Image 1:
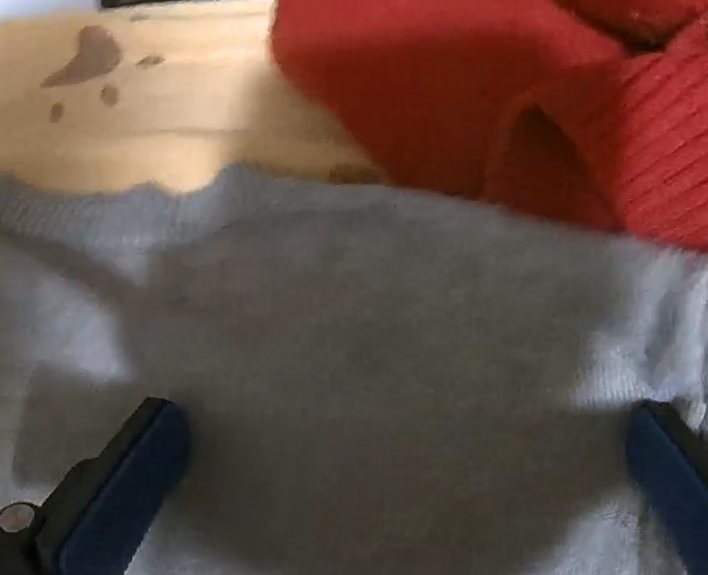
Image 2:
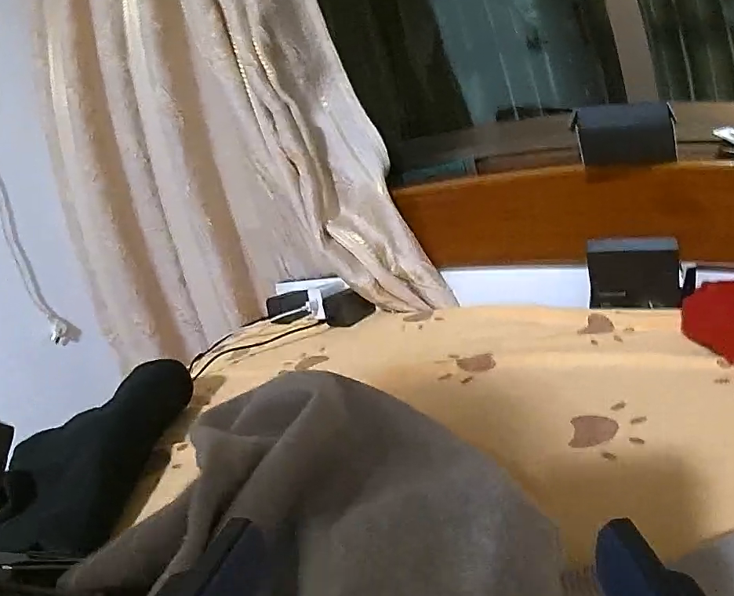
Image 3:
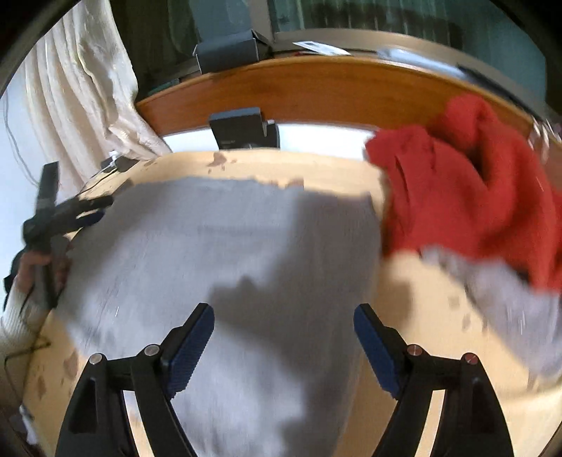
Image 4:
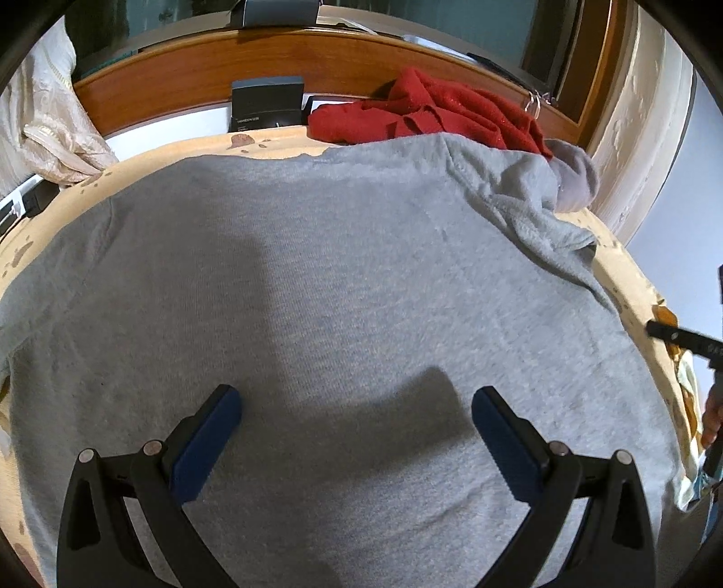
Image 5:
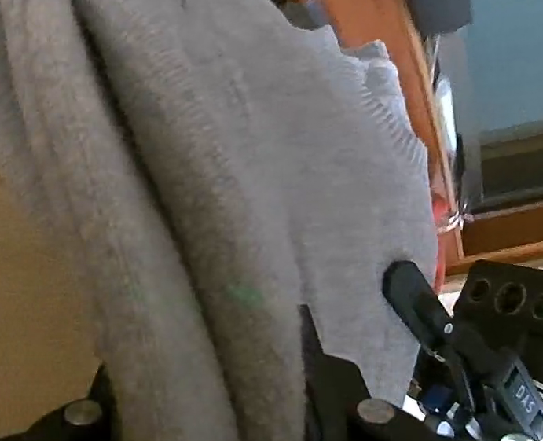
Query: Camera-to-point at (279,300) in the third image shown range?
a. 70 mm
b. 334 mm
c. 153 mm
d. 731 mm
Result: c
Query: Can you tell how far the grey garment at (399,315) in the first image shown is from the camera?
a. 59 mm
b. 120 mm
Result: b
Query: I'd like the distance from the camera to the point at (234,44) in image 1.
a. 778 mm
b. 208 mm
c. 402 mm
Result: b
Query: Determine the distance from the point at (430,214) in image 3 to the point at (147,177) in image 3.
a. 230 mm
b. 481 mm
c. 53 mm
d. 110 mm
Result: b
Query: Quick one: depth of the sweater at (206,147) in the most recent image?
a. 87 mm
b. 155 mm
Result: a
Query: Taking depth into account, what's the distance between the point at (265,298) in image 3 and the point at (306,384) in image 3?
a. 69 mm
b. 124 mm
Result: a
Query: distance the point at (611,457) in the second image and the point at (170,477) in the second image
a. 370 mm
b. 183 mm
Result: a
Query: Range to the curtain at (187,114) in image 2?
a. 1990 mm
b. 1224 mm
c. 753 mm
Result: c
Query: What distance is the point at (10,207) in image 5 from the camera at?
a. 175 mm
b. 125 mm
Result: a
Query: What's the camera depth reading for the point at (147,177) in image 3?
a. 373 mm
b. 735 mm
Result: a
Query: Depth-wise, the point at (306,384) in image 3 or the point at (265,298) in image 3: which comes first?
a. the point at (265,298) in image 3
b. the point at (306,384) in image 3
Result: b
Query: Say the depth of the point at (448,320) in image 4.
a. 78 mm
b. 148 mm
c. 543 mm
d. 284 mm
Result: b
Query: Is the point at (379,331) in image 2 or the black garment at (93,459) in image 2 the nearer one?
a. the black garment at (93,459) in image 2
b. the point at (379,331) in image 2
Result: a
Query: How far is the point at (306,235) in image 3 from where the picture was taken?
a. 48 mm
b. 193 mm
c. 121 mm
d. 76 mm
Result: b
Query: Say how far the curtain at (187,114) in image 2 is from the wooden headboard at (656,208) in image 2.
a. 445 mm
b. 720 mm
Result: b
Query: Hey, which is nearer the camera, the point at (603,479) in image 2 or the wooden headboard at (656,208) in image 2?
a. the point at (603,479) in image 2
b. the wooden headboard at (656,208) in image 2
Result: a
